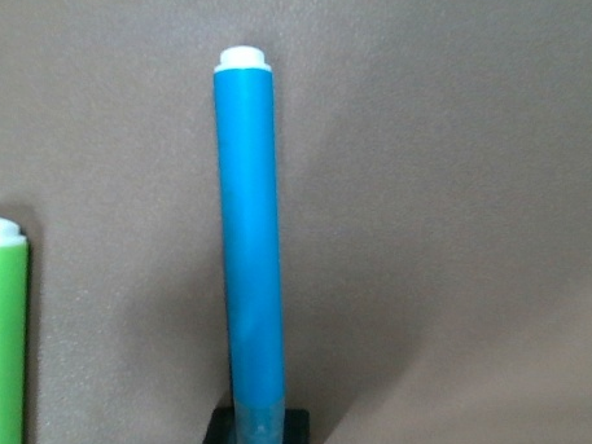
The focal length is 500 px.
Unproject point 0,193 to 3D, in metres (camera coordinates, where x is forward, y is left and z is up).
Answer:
(0.136, 0.080, 0.008)

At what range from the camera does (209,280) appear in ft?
0.471

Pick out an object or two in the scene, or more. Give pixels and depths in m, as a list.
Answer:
- blue marker (249, 267): 0.132 m

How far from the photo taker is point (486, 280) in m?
0.152

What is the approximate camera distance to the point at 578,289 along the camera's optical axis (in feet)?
0.509

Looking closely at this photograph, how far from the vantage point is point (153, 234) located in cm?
14.1

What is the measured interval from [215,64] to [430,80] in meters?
0.060

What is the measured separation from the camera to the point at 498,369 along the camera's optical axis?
0.156 m

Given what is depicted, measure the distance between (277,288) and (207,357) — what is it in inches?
1.25

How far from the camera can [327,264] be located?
14.7 centimetres

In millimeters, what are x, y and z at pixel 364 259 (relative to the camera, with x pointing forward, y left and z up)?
(148, -20, -11)

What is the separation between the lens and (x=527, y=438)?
0.160m

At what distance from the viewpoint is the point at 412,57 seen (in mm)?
143

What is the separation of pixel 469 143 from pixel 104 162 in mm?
103

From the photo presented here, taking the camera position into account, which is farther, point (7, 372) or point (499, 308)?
point (499, 308)

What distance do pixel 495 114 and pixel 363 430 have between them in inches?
4.07
